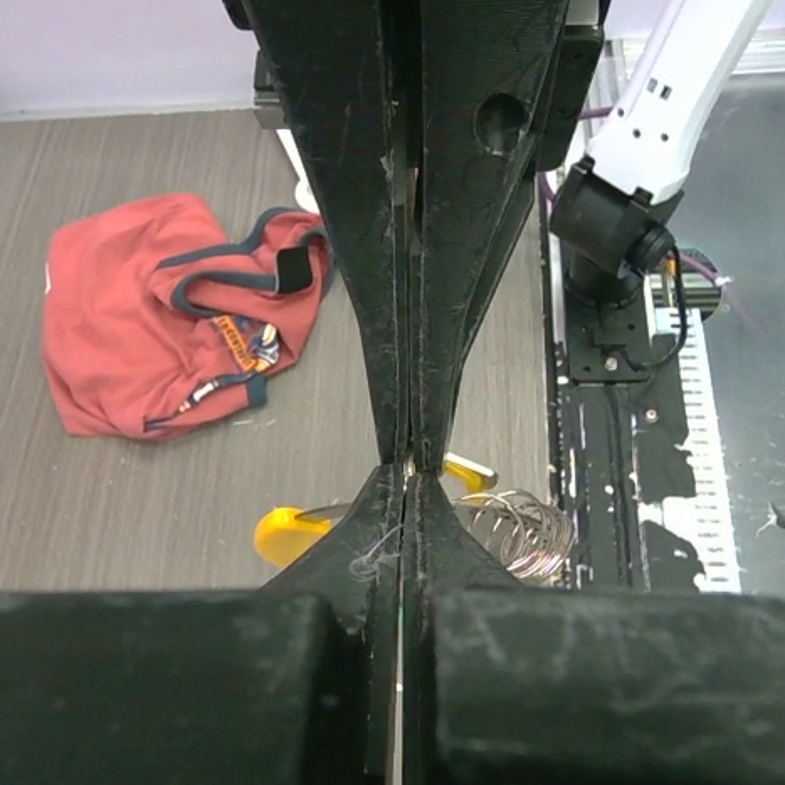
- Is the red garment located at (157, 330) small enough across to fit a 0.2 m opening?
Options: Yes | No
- No
